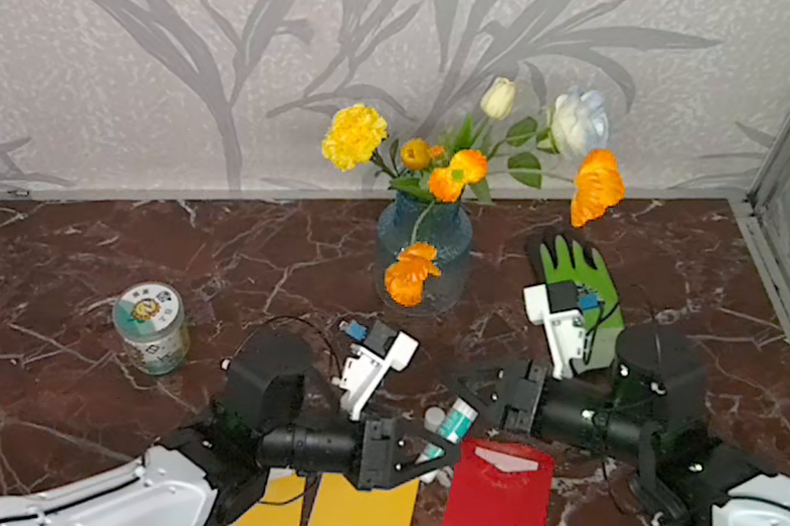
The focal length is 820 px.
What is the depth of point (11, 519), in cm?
48.7
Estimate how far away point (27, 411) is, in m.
1.006
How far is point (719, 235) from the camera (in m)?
1.196
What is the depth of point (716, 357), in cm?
105.4
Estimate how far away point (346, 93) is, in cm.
114.1
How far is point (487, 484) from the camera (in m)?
0.938
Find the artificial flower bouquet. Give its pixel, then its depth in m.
(574, 143), 0.832 m
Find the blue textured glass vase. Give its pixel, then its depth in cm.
(445, 226), 101.4 cm
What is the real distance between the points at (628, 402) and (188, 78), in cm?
73.0
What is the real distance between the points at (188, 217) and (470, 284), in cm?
42.2
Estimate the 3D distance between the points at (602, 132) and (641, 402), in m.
0.313
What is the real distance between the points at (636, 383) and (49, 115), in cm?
87.5
